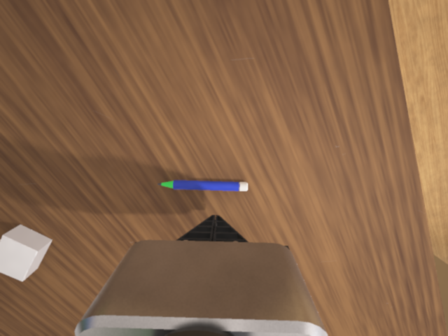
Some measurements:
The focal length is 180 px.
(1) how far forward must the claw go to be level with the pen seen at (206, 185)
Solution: 0.6 cm.
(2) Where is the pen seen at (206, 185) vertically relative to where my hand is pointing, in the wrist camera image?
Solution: 3.2 cm up.
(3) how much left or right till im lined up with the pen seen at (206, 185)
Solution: 0.9 cm to the left.
